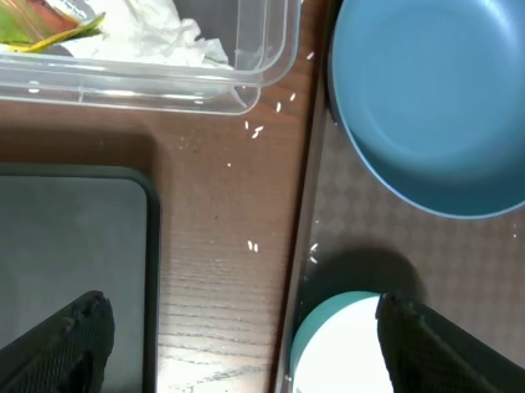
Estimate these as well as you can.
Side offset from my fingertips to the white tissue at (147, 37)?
2.1in to the left
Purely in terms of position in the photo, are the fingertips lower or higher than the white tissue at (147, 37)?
lower
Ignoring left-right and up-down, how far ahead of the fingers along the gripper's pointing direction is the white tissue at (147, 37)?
6.4in
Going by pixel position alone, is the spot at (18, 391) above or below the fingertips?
below
